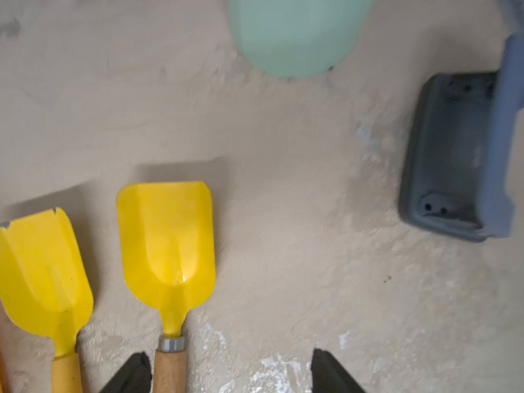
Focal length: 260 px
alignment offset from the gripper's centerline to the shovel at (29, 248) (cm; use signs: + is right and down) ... (-15, 2)
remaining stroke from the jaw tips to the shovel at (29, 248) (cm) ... 11
